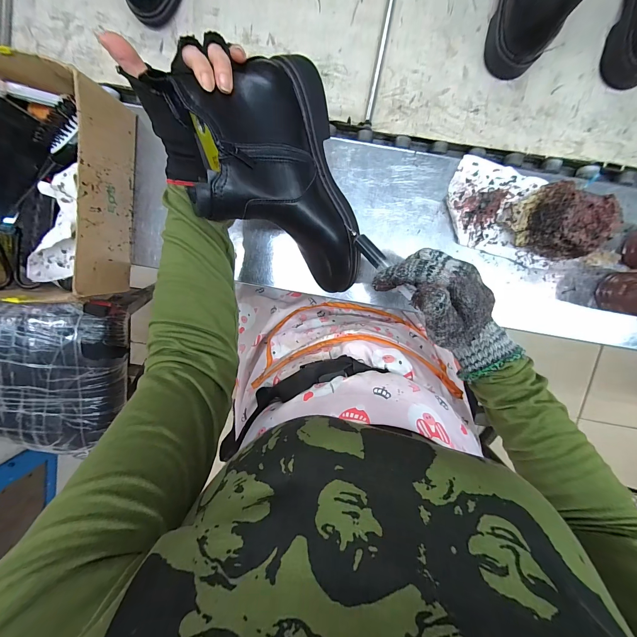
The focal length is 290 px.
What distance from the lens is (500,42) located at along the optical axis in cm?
39.2

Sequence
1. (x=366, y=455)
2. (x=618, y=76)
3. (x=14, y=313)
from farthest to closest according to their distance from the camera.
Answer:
(x=14, y=313)
(x=618, y=76)
(x=366, y=455)

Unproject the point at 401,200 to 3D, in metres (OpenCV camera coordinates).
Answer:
(0.124, -0.176, 0.432)

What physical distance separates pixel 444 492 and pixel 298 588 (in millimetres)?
91

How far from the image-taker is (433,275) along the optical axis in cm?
28.1

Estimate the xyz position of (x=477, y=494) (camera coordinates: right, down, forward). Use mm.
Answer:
(92, 102, 168)

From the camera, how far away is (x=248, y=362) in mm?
437

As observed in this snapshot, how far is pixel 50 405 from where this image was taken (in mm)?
530

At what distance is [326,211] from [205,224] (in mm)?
138

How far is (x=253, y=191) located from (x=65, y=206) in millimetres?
262

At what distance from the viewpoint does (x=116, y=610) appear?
11.3cm

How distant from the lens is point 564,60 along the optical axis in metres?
0.420

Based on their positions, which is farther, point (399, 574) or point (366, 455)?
point (366, 455)

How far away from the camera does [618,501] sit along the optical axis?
0.815 feet

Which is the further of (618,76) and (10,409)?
(10,409)

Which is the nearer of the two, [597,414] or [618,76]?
[618,76]

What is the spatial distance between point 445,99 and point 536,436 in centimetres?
46.6

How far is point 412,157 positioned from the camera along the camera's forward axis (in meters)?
0.422

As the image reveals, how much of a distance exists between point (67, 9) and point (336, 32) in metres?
0.404

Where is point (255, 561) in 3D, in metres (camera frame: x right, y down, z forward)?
(-0.029, 0.113, 0.135)

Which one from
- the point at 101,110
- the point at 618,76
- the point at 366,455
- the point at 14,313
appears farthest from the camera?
the point at 14,313

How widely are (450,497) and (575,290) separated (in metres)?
0.446

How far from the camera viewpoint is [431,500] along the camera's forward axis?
6.45 inches
